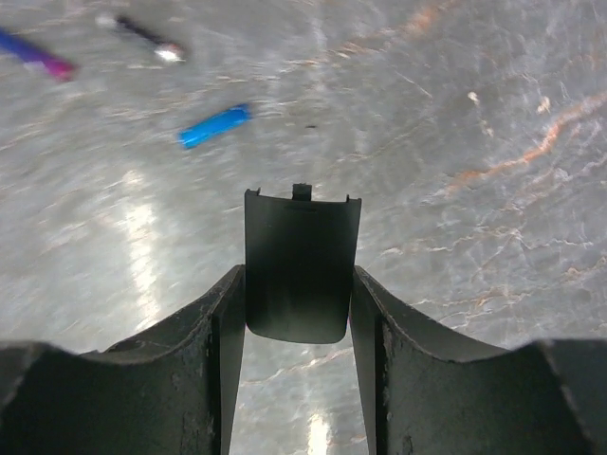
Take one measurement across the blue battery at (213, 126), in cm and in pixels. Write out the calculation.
Real span ≈ 4.3 cm
Endpoints: (181, 142), (249, 109)
Span in the image = sqrt((249 - 181)^2 + (142 - 109)^2) = 76 px
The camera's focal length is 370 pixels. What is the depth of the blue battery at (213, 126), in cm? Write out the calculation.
Distance from the camera = focal length * real span / span in the image = 370 * 4.3 / 76 = 20.9 cm
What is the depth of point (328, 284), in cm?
12.6
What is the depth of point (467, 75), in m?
0.226
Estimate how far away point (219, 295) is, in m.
0.110
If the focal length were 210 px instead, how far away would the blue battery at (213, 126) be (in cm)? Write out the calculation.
Distance from the camera = focal length * real span / span in the image = 210 * 4.3 / 76 = 11.9 cm
